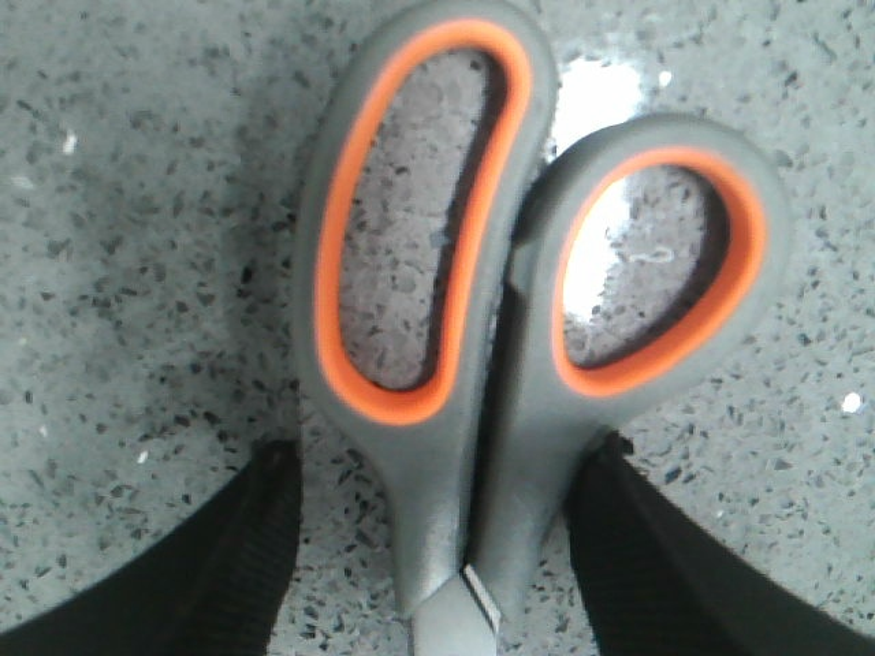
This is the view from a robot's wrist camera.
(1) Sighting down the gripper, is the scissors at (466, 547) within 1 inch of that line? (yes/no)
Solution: yes
